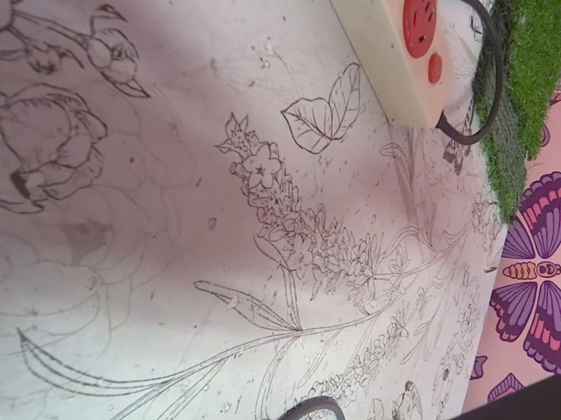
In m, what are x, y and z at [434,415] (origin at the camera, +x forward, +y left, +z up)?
(0.475, -0.186, -0.233)

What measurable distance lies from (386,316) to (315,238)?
0.127 metres

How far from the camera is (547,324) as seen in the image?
0.606 metres

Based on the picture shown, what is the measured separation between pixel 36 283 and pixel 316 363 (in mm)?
161

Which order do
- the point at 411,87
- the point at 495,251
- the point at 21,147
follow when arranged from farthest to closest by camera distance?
the point at 495,251, the point at 411,87, the point at 21,147

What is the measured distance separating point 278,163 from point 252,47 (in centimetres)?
4.7

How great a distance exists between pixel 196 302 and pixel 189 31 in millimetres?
92

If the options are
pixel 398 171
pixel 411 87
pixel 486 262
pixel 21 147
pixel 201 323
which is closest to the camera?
pixel 21 147

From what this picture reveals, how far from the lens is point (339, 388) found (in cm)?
27.4

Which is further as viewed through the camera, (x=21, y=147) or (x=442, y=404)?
(x=442, y=404)

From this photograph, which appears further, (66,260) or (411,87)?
(411,87)

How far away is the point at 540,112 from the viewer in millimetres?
544

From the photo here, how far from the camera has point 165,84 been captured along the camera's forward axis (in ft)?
0.472

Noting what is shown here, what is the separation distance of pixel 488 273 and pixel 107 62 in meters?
0.596

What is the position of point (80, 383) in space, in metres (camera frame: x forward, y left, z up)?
(0.142, 0.059, -0.050)

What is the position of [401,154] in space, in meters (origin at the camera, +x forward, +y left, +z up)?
(0.283, -0.086, 0.037)

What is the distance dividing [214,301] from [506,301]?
0.644 meters

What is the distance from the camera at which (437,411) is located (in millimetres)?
478

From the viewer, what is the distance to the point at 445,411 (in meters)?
0.514

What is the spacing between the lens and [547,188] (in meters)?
0.670

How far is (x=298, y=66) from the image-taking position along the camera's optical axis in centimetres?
18.8

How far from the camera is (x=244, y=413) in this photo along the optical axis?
204 millimetres

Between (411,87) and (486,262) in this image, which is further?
(486,262)
